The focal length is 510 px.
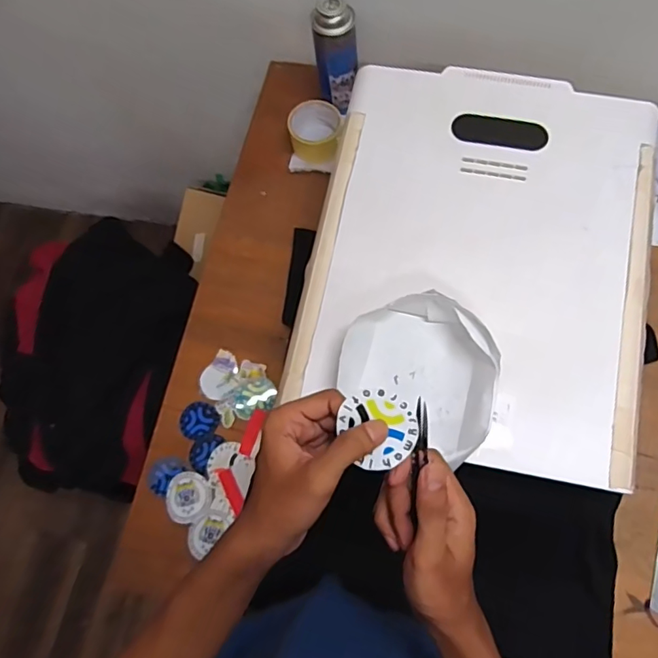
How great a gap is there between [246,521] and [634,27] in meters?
1.14

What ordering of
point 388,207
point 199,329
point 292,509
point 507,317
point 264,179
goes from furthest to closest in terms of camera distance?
point 264,179
point 199,329
point 388,207
point 507,317
point 292,509

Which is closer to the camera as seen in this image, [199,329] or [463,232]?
[463,232]

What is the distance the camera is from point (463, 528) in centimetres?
34.2

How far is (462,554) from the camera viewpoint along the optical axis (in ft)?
1.10

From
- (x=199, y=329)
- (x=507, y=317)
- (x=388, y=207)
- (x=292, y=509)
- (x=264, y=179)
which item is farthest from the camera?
(x=264, y=179)

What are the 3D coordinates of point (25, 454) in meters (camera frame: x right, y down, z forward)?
(-0.526, 0.223, 0.929)

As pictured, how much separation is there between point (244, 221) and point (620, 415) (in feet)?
2.02

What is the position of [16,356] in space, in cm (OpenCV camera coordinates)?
(-55.1, 5.2, 95.6)

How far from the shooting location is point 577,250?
588 mm

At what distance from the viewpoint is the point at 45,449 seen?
0.90m

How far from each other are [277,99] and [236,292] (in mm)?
366

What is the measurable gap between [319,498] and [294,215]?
0.61 m

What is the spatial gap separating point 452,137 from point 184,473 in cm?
57.9

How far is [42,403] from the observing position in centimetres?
91.9

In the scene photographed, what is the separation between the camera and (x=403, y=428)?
0.35m

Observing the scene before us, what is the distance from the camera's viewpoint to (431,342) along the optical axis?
577 mm

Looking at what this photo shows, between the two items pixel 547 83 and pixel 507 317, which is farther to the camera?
pixel 547 83

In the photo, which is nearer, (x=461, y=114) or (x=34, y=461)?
(x=461, y=114)

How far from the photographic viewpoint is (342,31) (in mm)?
780

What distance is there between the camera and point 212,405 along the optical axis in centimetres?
75.1

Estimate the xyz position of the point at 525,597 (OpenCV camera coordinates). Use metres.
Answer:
(0.252, 0.344, 0.609)

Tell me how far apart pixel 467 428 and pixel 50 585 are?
1.47m
